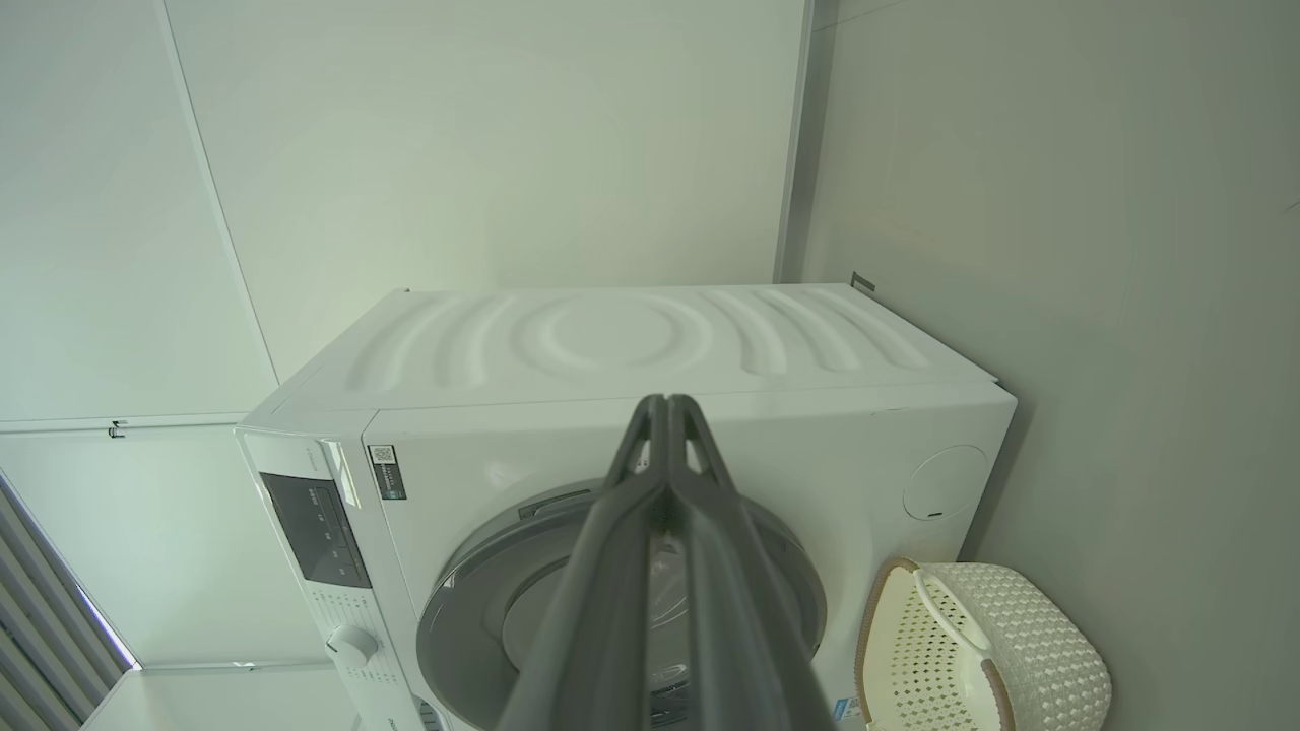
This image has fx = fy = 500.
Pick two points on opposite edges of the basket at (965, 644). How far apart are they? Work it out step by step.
Physical size ≈ 26.1 cm
Endpoints: (858, 644), (1090, 644)
Apparent size = 1090 - 858 = 232 px
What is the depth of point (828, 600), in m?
0.643
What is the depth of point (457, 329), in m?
0.688
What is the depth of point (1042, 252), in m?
0.542
